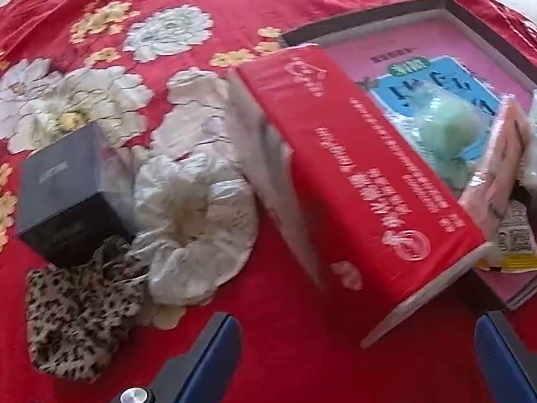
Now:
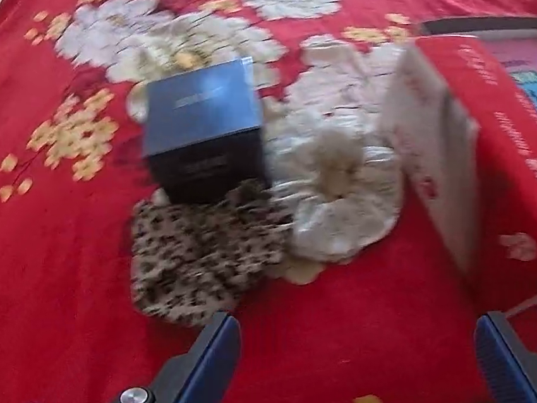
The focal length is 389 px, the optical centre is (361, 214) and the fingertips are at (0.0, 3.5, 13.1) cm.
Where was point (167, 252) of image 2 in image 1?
[51, 315]
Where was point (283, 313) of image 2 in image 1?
[153, 359]
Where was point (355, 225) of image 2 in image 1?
[209, 266]
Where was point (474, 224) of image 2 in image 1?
[312, 252]
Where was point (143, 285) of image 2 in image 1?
[35, 347]
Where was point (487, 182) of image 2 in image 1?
[309, 209]
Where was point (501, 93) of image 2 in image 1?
[329, 104]
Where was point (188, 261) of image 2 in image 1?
[68, 321]
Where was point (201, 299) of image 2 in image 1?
[80, 354]
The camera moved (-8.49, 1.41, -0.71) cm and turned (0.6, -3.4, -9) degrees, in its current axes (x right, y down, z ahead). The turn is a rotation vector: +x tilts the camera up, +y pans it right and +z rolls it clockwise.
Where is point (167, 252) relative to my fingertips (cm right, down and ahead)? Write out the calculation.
Same point in image 1: (51, 315)
Lens distortion: too large to triangulate
Estimated depth ~ 20.1 cm
Right of the camera ~ -11.0 cm
Down from the camera ~ 2.2 cm
From the fingertips = (right, down, depth) - fingertips = (-11.0, 2.2, 20.1) - (0.0, 3.5, 13.1) = (-11.0, -1.3, 7.0) cm
Between the fingers? no
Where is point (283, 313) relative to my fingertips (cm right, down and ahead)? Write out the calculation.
Same point in image 1: (153, 359)
Lens distortion: too large to triangulate
Estimated depth ~ 22.4 cm
Right of the camera ~ -4.6 cm
Down from the camera ~ 5.9 cm
From the fingertips = (right, down, depth) - fingertips = (-4.6, 5.9, 22.4) - (0.0, 3.5, 13.1) = (-4.6, 2.4, 9.3) cm
Between the fingers? no
